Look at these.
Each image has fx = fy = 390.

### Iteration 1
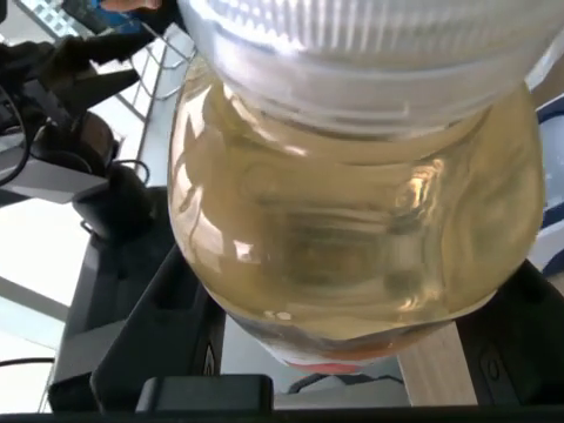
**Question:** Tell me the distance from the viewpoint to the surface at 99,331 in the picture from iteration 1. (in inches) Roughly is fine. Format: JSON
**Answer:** {"result_in": 17}


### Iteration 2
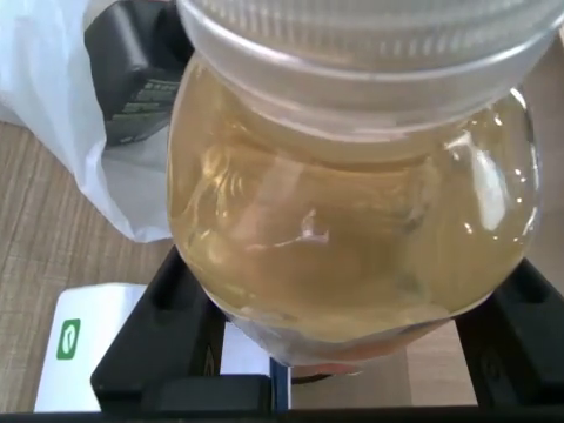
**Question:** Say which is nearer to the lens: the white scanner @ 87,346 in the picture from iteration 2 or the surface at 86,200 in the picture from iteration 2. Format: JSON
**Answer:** {"result": "white scanner @ 87,346 in the picture from iteration 2"}

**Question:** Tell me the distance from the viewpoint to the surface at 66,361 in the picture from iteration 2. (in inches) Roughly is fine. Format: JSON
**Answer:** {"result_in": 6}

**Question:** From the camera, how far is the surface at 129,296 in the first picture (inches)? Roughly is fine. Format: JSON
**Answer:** {"result_in": 18}

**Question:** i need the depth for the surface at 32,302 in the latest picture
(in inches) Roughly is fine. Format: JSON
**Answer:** {"result_in": 8}

